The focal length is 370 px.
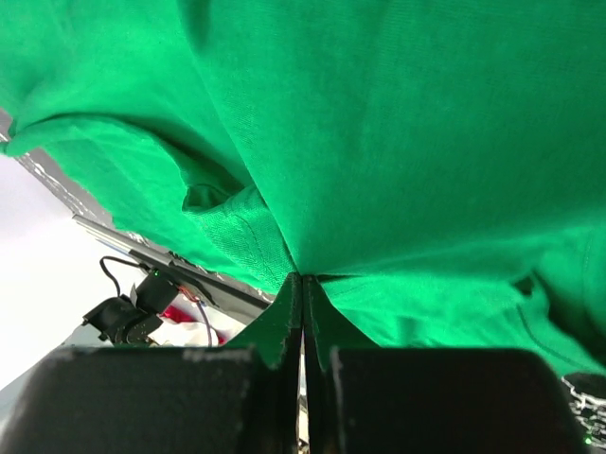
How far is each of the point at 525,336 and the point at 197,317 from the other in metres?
0.85

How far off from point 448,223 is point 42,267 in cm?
88.6

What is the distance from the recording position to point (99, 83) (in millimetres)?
235

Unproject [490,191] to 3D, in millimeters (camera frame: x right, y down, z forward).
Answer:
(72, -16, 145)

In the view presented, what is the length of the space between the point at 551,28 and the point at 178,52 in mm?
151

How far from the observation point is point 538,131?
0.402 feet

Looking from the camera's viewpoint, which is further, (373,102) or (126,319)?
(126,319)

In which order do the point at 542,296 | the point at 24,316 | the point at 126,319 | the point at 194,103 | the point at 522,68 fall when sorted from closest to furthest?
the point at 522,68, the point at 542,296, the point at 194,103, the point at 126,319, the point at 24,316

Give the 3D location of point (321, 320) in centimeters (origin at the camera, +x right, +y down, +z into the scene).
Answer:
(0.4, 2.3, 9.4)

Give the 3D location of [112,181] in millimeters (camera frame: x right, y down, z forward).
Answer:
(-218, -56, 413)

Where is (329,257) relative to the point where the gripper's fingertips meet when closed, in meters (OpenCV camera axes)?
(0.013, -0.006, 0.032)

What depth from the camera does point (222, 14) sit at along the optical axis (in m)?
0.14

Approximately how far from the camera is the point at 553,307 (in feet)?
0.58

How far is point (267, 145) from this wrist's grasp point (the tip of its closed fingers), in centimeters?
6.8

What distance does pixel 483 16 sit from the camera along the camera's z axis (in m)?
0.10

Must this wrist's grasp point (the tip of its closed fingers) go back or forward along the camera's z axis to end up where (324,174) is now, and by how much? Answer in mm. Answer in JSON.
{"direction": "forward", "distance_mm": 23}

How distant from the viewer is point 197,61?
165 mm

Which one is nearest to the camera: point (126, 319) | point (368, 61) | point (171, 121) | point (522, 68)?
point (522, 68)

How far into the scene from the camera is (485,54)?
4.43 inches

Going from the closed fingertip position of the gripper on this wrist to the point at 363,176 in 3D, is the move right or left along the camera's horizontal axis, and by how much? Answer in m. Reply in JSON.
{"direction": "right", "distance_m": 0.027}

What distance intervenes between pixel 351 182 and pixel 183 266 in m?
0.48

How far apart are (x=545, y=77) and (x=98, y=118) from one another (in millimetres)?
292

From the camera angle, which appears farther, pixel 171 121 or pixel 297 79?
pixel 171 121

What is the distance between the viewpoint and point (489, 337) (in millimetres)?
215

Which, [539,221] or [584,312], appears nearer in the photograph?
[539,221]

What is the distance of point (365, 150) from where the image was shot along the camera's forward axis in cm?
15.8

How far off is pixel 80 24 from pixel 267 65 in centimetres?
10.9
